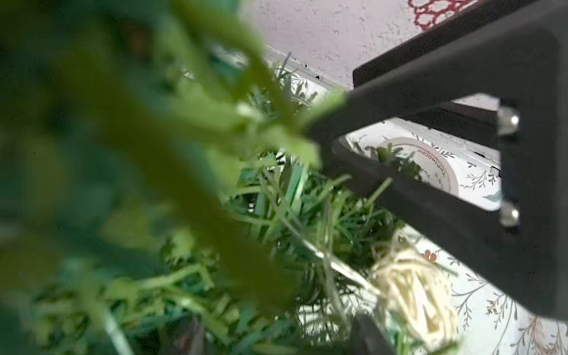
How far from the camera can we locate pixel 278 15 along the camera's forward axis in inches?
22.84

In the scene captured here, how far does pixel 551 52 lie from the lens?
7.7 centimetres

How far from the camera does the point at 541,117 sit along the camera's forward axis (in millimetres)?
82

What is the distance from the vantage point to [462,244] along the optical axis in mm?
105

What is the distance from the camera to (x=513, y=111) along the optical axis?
0.283ft

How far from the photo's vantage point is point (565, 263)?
91mm

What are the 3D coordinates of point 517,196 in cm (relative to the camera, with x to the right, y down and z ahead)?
(5.5, 0.4, 9.1)

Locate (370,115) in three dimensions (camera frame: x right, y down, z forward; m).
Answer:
(0.026, -0.018, 0.114)

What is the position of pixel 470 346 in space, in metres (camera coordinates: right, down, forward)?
(0.176, 0.146, 0.389)

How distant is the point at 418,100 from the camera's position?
0.10 m

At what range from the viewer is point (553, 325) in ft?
1.33

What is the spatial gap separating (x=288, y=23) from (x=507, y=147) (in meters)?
0.54

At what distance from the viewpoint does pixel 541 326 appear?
404 mm

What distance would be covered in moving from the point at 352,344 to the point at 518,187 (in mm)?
52
